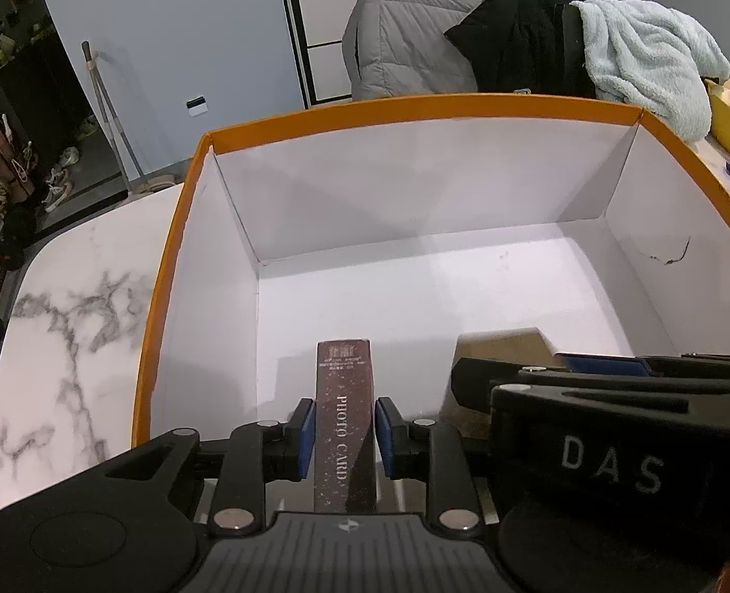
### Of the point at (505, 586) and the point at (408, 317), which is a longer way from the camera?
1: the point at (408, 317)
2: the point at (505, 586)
1

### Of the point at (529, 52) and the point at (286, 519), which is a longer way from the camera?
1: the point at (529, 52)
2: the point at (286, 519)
1

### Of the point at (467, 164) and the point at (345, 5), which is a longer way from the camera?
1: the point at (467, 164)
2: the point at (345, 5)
2

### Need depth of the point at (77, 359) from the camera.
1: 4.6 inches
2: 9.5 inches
2

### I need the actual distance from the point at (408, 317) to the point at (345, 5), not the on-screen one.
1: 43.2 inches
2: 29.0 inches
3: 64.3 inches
3

